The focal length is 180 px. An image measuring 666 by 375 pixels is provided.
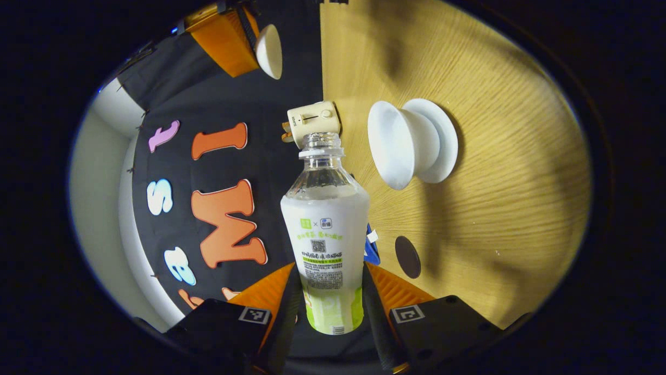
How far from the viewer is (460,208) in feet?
0.422

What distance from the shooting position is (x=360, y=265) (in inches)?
4.35

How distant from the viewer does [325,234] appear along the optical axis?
0.300 feet

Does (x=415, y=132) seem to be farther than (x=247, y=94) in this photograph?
No

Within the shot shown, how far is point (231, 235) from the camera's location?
569mm

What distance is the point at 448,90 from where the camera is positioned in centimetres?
9.7

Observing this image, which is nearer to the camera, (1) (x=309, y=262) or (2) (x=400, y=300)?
(2) (x=400, y=300)

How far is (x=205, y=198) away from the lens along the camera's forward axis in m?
0.597

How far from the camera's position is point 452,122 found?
0.111 metres

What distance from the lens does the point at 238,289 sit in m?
0.532

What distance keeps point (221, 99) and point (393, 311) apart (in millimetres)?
1033

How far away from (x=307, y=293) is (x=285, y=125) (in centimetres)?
58.3

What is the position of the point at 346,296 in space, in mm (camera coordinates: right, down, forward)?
(11, 93, 106)

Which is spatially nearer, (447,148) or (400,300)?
(400,300)

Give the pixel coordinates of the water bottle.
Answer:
[326, 241]

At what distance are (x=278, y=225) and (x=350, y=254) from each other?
1.819 feet

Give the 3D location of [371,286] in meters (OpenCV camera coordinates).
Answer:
(0.026, 0.075, 0.097)

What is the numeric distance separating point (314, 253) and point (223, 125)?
840 mm
